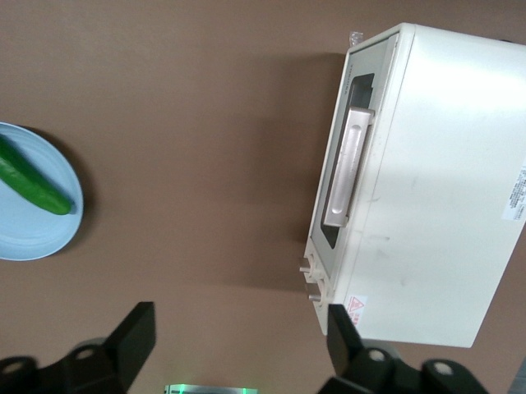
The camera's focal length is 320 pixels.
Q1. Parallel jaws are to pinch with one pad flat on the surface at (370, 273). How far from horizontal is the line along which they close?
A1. 89°

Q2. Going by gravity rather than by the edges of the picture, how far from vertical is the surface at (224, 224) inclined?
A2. 90°

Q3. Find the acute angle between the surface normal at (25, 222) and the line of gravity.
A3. 1°

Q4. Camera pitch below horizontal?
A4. 72°

